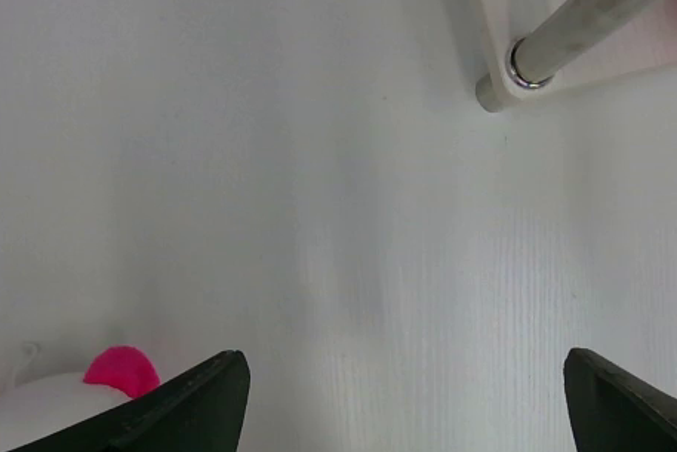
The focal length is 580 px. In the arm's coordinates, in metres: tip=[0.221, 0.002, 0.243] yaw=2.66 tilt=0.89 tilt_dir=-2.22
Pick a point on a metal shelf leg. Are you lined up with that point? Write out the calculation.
Metal shelf leg: pixel (600, 8)
Where the gripper would land if lowered vertically: (338, 323)
Error right in the image ≈ 0.096 m
Error up in the image ≈ 0.135 m
Image right, in the arm's axes = (cos(yaw), sin(yaw)) = (cos(2.66), sin(2.66)) = (-0.886, 0.463)
Image up, in the arm's axes = (-sin(yaw), cos(yaw)) = (-0.463, -0.886)
Move = error right * image right + error up * image up = 0.096 * (-0.886, 0.463) + 0.135 * (-0.463, -0.886) = (-0.148, -0.075) m
Target = tip + move = (0.221, 0.002) + (-0.148, -0.075) = (0.073, -0.073) m
Distance to move = sqrt((-0.148)^2 + (-0.075)^2) = 0.166 m
Lined up (within 0.02 m)? 0.166 >= 0.02, so no
